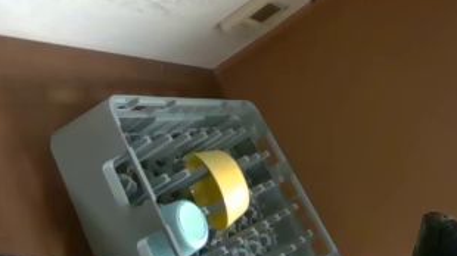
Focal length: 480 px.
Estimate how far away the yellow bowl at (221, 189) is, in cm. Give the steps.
True span ≈ 10.3 cm
Edges: (201, 152), (235, 219)
Apparent span = √((235 − 201)² + (219 − 152)²) = 75 px
Depth = focal length × true span ÷ apparent span = 480 × 10.3 ÷ 75 = 65.9 cm
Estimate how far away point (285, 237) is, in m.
0.87
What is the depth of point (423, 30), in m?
0.97
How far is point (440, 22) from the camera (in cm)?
95.8
